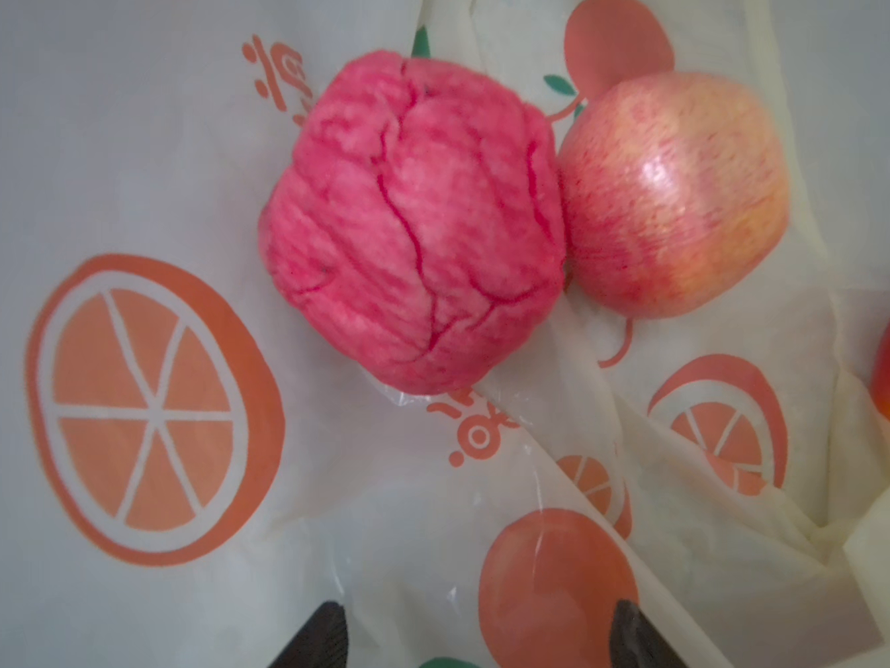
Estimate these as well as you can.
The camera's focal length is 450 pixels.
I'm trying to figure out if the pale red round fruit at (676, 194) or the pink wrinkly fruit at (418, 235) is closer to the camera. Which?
the pink wrinkly fruit

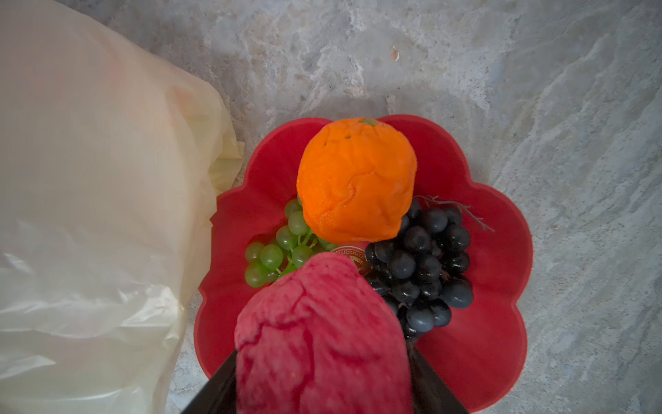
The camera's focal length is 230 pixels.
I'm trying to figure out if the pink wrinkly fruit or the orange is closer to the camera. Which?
the pink wrinkly fruit

